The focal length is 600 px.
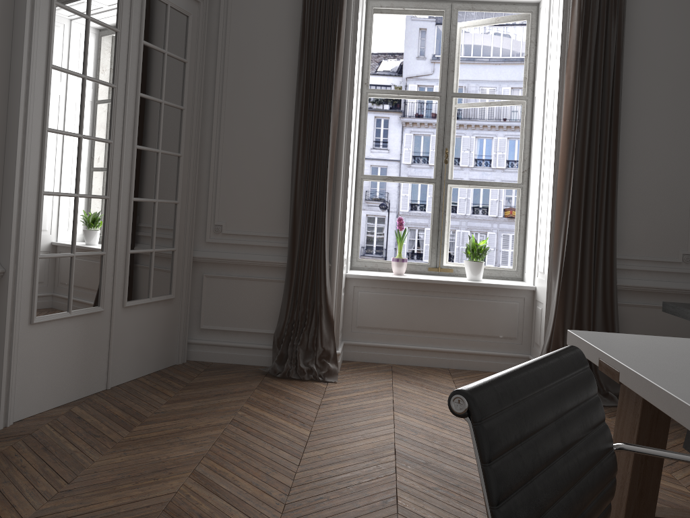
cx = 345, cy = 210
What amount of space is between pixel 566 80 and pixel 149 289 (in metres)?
3.22

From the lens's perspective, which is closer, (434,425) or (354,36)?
(434,425)

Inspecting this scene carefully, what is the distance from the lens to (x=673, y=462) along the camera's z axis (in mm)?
3024

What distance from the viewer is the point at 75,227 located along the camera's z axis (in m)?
3.33

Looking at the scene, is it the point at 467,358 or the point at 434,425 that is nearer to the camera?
the point at 434,425

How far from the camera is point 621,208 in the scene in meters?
4.28

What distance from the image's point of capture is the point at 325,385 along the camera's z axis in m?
4.01

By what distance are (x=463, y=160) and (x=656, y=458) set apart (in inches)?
243

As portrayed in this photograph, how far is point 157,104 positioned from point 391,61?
4.57 metres

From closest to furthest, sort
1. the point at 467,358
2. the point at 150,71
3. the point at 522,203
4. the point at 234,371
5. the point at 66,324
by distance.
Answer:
1. the point at 66,324
2. the point at 150,71
3. the point at 234,371
4. the point at 467,358
5. the point at 522,203

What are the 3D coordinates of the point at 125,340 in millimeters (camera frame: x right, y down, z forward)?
(-1394, 827, 3785)

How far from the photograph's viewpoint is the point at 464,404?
806 mm

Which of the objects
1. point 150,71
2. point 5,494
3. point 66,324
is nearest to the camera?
point 5,494

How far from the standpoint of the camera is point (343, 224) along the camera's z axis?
4.40 metres

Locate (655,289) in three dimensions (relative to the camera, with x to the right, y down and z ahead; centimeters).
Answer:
(219, 55, 421)

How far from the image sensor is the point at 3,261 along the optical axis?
116 inches

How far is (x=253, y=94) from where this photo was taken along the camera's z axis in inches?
176

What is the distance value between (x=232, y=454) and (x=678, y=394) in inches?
78.6

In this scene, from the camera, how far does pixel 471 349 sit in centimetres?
468

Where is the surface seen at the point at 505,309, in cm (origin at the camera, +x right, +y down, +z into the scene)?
(126, 78, 467)

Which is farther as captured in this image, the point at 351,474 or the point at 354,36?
the point at 354,36

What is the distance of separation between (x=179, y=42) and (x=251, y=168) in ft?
3.35

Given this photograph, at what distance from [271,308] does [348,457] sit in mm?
1751
